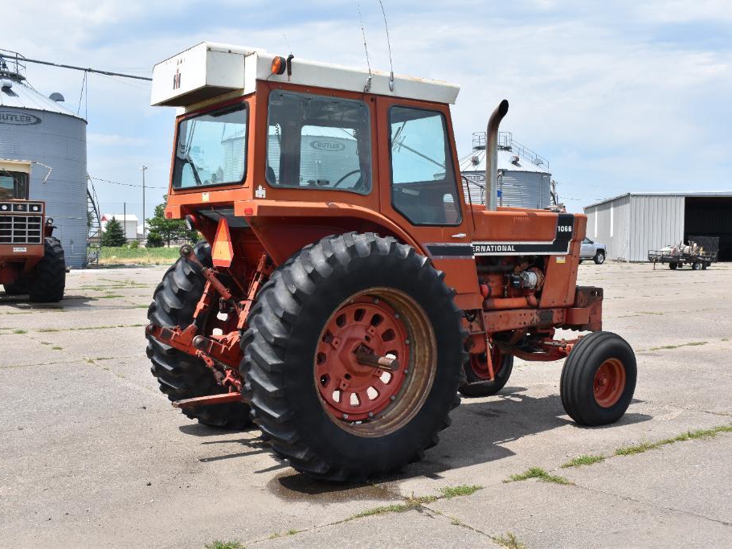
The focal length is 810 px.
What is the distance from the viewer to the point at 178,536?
4160 mm

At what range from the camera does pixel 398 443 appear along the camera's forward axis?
16.7ft

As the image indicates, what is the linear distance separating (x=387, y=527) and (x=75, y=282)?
22995mm

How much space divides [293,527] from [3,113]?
32575 millimetres

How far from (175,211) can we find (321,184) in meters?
1.22

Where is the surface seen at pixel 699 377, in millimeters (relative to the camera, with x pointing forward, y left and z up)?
(8861, -3635, -1121)

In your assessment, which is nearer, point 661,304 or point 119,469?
point 119,469

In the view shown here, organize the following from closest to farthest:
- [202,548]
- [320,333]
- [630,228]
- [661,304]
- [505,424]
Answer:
[202,548] < [320,333] < [505,424] < [661,304] < [630,228]

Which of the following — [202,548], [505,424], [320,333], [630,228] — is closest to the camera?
[202,548]

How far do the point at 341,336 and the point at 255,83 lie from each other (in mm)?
1676

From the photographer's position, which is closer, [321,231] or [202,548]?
[202,548]

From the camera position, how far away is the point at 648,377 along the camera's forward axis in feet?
29.1

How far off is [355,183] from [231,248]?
94 cm

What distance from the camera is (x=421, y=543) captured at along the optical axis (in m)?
4.03

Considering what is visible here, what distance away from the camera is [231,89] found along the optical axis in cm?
526

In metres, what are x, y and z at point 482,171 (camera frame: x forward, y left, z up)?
(24.86, -3.56, 3.14)

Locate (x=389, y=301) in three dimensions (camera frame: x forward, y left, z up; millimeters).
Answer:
(5249, -150, -171)

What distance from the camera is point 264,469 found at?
535cm

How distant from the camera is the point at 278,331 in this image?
4647 millimetres

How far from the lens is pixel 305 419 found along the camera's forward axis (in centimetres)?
472

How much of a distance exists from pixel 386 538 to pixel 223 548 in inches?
31.7

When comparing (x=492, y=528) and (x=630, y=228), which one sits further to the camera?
(x=630, y=228)

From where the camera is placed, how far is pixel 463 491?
15.8 feet
